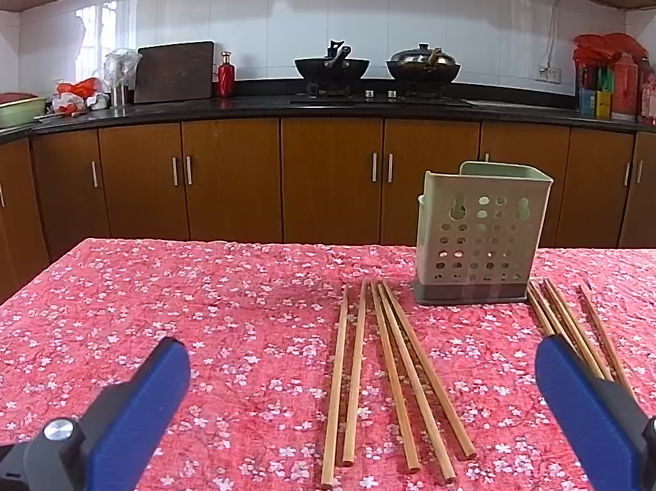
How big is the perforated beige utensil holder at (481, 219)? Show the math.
Physical span ≈ 15.5 cm
Edge pixels: (478, 302), (487, 162)
Span in the image = √((487 − 478)² + (302 − 162)²) = 140 px
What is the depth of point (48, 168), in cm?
139.5
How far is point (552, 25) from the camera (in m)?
1.935
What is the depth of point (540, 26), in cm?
193.3
